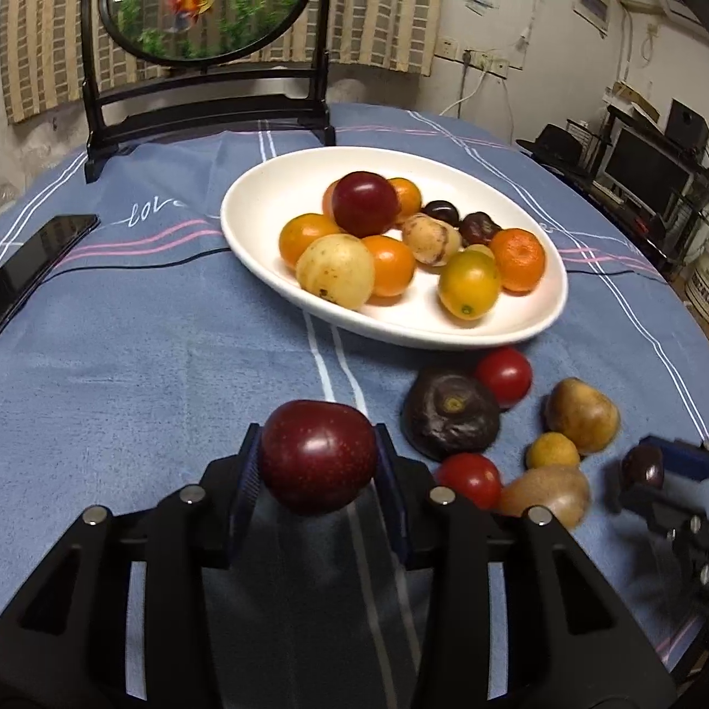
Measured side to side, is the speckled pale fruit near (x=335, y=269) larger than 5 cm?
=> nope
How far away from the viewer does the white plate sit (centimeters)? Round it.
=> 26 cm
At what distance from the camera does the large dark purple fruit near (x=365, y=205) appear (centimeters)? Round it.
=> 17 cm
